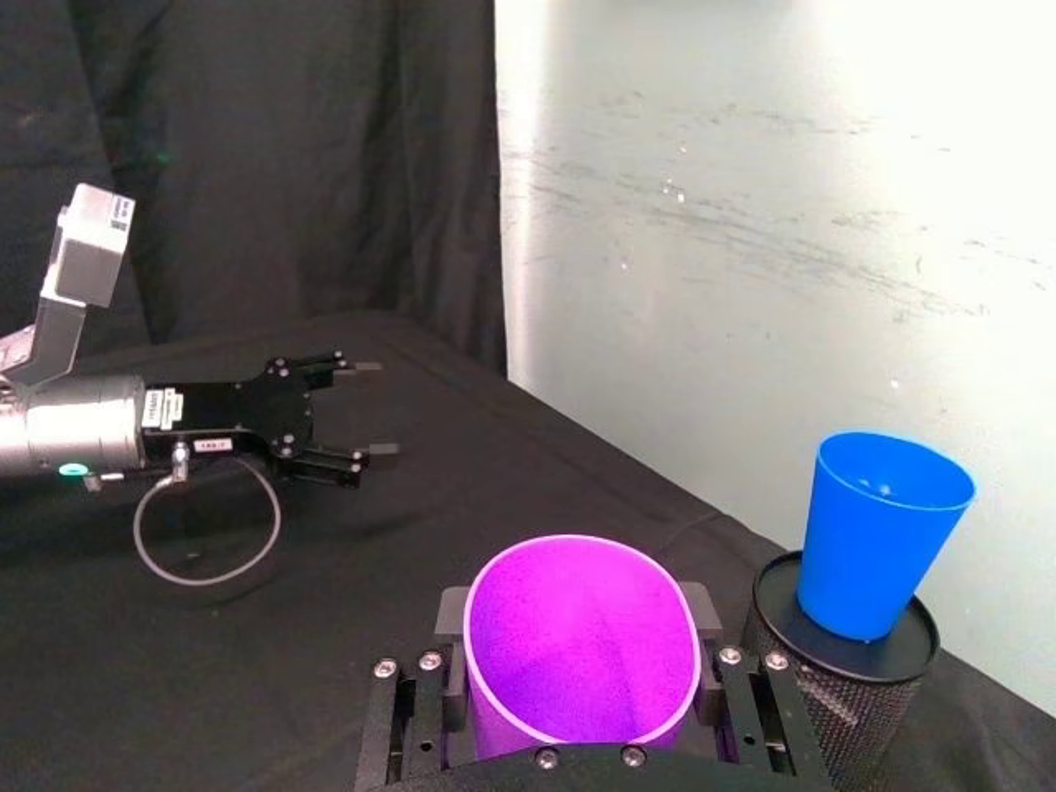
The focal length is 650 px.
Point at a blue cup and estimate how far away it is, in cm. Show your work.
Location: (867, 469)
Opposite edges: (809, 614), (914, 443)
Span in pixels = sqrt((914 - 809)**2 + (614 - 443)**2) = 201 px
Physical span ~ 9.5 cm
Depth = focal length * physical span / span in pixels = 650 * 9.5 / 201 = 30.7 cm
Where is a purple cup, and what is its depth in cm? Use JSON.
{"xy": [581, 634], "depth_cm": 16.8}
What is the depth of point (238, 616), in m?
0.413
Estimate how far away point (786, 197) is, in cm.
73.5
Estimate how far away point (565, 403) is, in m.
1.158
